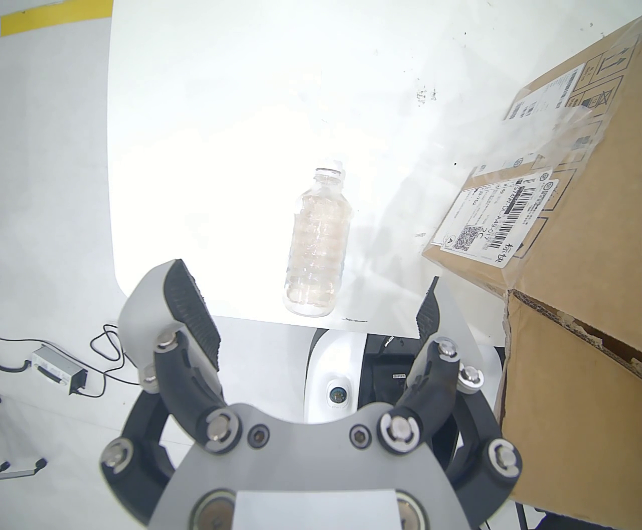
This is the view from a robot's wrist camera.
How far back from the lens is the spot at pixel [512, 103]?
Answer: 10.7 inches
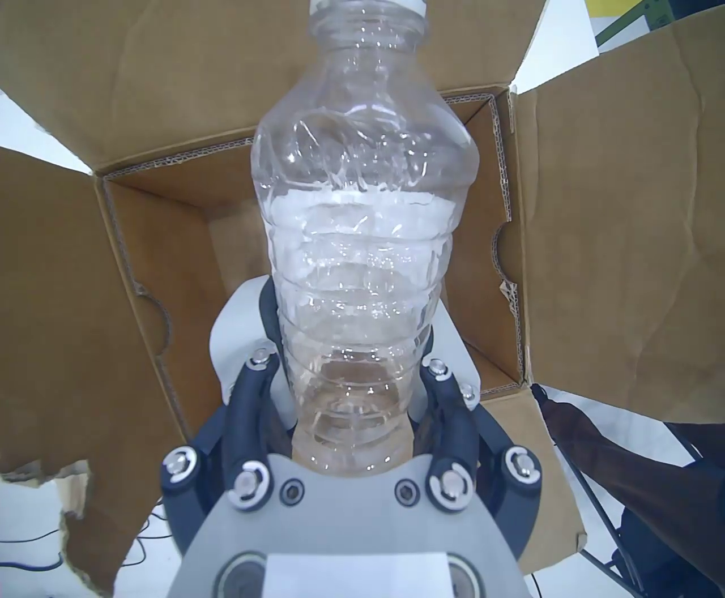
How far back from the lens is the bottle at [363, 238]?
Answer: 3.0 inches
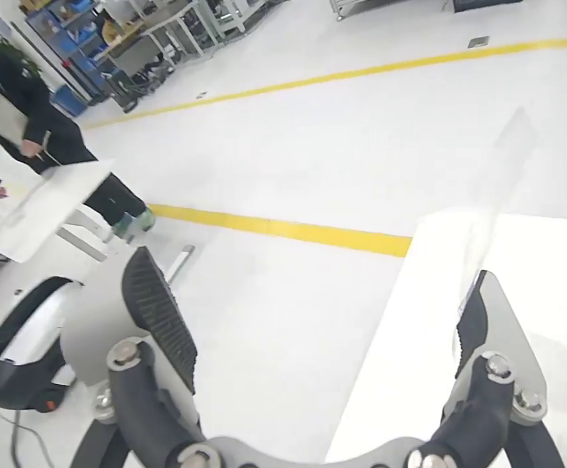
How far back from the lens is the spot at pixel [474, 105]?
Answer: 61.4 inches
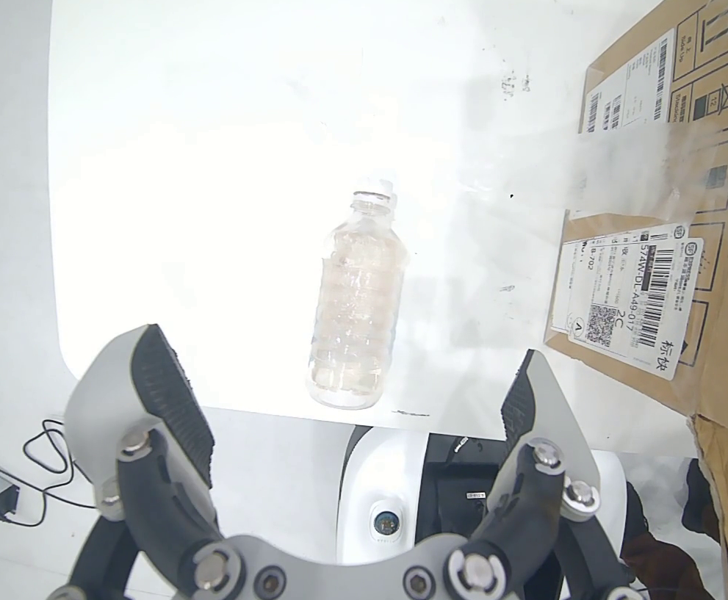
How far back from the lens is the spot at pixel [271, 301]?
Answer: 12.8 inches
